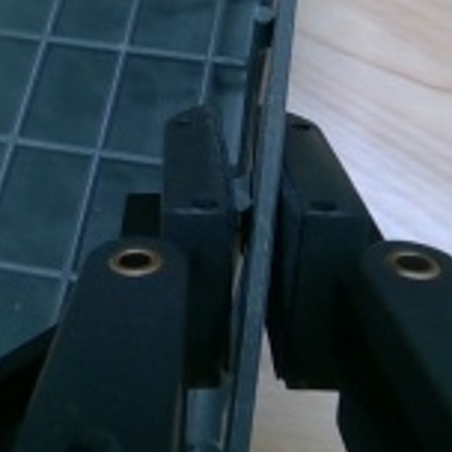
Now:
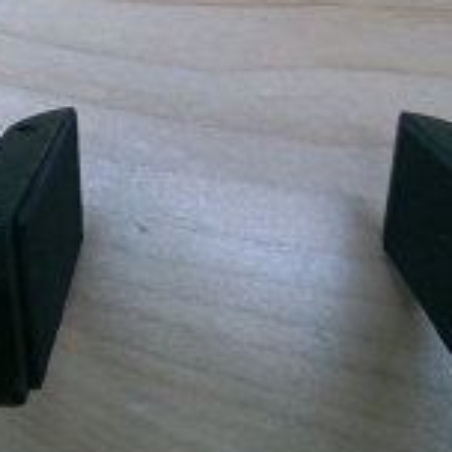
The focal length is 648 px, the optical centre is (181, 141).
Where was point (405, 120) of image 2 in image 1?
on the gripper
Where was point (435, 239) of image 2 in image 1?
on the gripper
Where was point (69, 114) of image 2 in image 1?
on the gripper
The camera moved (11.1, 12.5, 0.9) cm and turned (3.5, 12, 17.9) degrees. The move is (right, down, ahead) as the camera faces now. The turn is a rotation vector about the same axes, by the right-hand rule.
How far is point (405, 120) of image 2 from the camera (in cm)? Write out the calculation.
In image 1: it moves with the camera, so can't triangulate
Depth ≈ 9.2 cm
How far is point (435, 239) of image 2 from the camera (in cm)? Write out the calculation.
In image 1: it moves with the camera, so can't triangulate
Depth ≈ 8.1 cm
